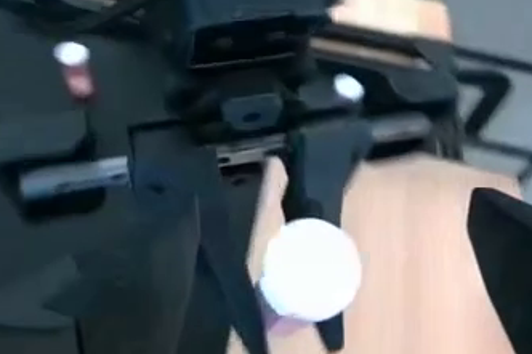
Can I get the width of the white cap at (310, 279) in cm? Tell me briefly.
Best guess: 2.7 centimetres.
The white cap at (310, 279) is how far from the camera in cm? Answer in a sentence.
The white cap at (310, 279) sits about 13.8 centimetres away.
